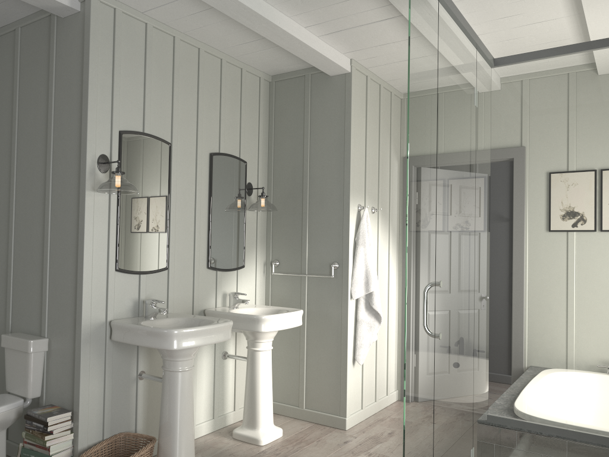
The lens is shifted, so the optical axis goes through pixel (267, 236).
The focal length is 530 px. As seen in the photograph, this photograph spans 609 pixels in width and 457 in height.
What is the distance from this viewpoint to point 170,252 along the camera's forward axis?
136 inches

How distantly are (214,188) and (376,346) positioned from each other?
1.88 m

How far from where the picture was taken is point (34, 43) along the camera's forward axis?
3307 millimetres

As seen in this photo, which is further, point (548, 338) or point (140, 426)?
point (140, 426)

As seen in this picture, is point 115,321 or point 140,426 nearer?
point 115,321

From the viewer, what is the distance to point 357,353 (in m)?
3.99

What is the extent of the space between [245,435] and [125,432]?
2.81ft

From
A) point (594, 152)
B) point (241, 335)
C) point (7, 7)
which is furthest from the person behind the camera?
point (241, 335)

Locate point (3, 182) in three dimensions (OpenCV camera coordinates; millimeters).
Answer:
(-1744, -355, 3468)

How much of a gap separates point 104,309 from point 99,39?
1.56 m

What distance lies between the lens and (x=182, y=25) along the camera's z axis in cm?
343

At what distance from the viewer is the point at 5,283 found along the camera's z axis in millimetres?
3411

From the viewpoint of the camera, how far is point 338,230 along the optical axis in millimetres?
4002

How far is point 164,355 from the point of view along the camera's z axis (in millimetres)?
3009

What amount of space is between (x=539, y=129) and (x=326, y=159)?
257 cm

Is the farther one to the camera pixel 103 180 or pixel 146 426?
pixel 146 426

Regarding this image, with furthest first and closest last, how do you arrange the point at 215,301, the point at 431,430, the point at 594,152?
1. the point at 215,301
2. the point at 431,430
3. the point at 594,152

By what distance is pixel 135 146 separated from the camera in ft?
10.6

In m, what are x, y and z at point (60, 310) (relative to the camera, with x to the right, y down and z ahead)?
(-1.21, 0.43, 3.06)

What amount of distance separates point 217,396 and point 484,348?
2596mm

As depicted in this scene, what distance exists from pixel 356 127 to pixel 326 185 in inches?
20.1

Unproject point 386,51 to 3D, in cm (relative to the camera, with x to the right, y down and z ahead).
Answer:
(86, -134, 381)

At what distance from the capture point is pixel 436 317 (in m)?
1.71
